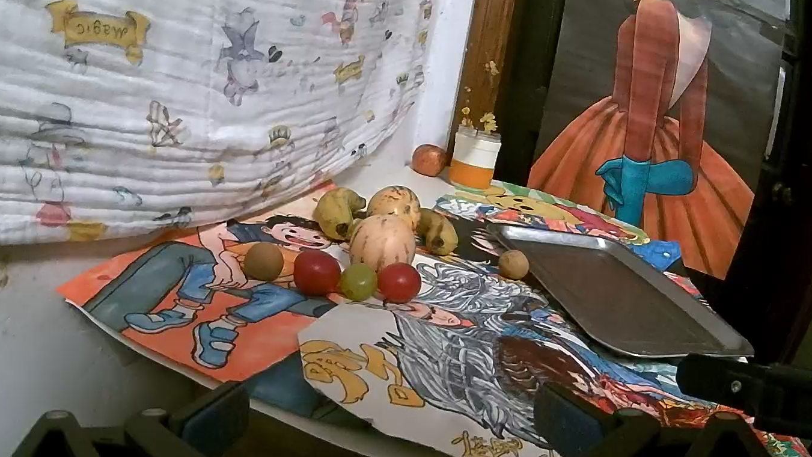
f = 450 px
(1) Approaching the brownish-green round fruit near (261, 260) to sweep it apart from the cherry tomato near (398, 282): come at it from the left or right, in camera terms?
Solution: right
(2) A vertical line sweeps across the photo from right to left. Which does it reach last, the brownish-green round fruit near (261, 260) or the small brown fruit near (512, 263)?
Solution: the brownish-green round fruit
